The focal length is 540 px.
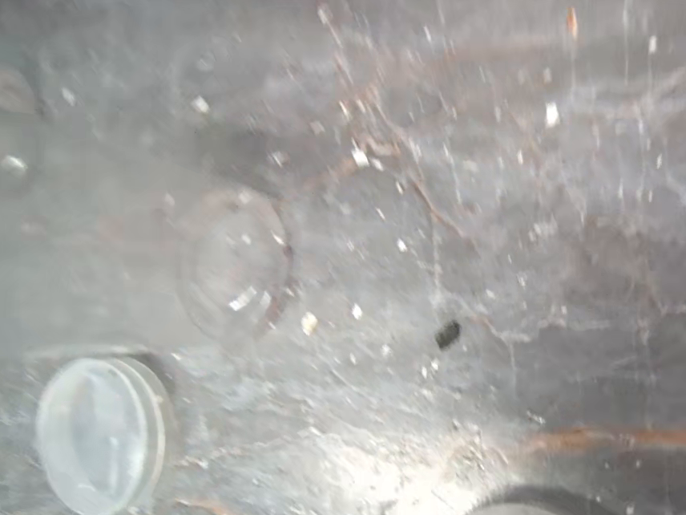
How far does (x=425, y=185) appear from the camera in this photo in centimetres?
17.3

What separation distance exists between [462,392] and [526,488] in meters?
0.033

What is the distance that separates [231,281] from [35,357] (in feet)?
0.355

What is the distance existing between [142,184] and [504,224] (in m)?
0.149

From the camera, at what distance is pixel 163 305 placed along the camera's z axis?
0.231m

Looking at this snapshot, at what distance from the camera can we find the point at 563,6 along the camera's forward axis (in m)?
0.154

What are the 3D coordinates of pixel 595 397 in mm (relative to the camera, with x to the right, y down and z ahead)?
(70, 36, 136)

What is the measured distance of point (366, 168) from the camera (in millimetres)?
186

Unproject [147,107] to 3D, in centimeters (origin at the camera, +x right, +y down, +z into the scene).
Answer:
(-7.0, -5.2, 24.5)

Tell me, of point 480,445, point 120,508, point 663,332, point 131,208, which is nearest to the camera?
point 663,332

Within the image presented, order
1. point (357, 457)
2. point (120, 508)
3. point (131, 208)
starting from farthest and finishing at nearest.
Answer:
point (131, 208) > point (120, 508) > point (357, 457)

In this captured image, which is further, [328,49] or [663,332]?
[328,49]

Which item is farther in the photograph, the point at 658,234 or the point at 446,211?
the point at 446,211

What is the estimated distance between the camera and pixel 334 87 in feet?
0.644

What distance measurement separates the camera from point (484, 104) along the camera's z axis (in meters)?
0.165

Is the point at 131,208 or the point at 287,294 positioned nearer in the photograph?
the point at 287,294

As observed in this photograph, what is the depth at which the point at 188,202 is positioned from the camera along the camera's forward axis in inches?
8.98

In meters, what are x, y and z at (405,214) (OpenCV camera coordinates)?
(0.021, -0.013, 0.176)

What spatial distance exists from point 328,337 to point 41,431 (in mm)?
124

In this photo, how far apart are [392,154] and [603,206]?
71 mm

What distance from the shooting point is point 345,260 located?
18.7cm

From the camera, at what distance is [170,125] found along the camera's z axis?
0.778ft

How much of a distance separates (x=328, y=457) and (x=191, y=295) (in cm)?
7.9
